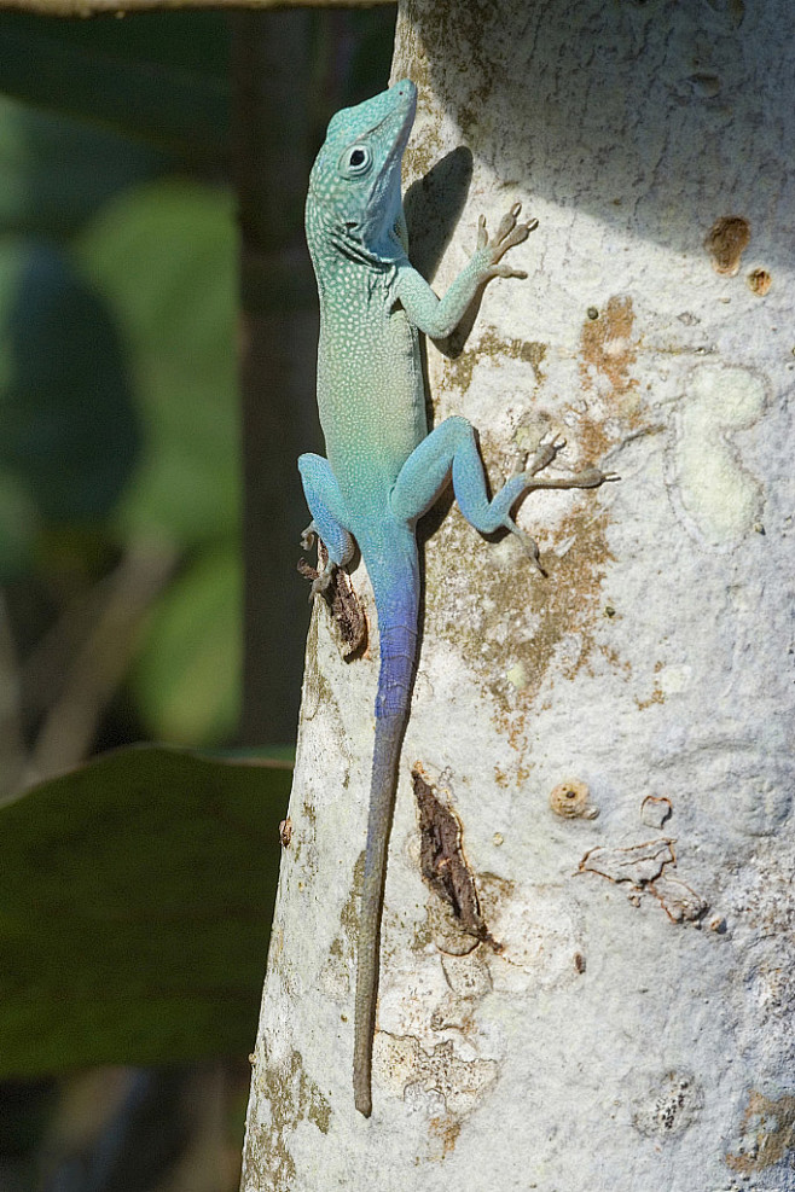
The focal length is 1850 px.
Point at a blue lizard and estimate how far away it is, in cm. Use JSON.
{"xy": [393, 442], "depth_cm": 33.6}
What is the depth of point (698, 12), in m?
0.278
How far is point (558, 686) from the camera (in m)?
0.284
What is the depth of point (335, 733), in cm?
31.0
